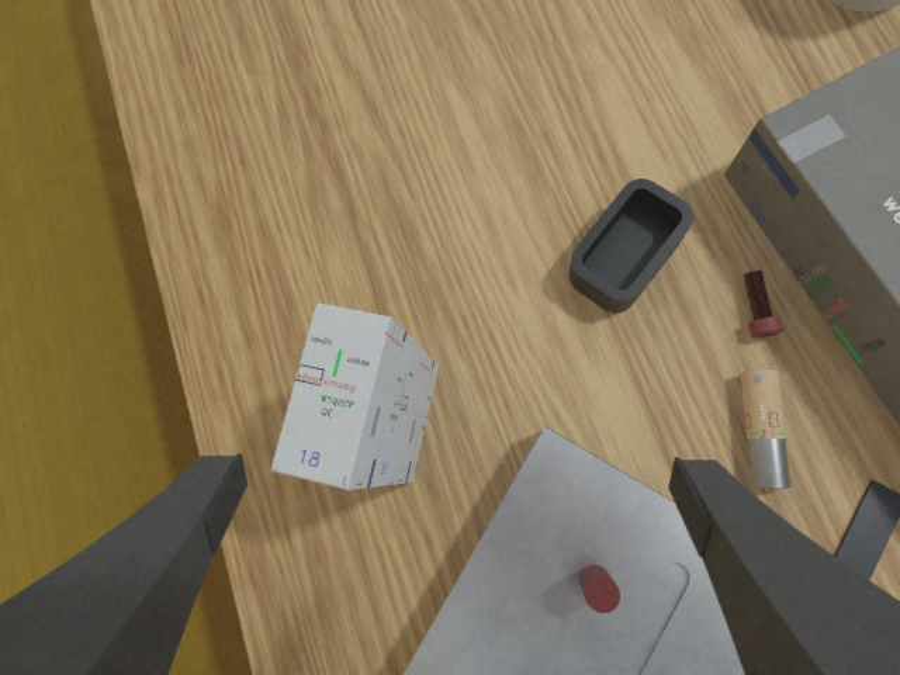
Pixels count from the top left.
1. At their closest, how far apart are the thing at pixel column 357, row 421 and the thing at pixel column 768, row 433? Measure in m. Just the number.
0.19
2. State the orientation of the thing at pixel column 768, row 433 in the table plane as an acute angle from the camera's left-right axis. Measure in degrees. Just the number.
90
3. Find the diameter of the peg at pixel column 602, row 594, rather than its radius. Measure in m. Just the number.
0.02
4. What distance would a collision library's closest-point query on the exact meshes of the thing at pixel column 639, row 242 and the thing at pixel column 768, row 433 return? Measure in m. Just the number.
0.08
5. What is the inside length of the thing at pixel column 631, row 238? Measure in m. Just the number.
0.07
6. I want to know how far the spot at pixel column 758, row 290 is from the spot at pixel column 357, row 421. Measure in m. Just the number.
0.27
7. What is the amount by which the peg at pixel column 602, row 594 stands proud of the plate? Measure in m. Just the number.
0.04
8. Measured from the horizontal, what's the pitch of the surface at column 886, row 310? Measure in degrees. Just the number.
90
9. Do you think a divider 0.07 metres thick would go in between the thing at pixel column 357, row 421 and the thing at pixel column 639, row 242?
yes
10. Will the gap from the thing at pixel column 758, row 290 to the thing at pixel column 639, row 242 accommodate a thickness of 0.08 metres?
no
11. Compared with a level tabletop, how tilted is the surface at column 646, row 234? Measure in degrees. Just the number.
0
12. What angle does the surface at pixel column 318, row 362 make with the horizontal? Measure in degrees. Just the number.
0
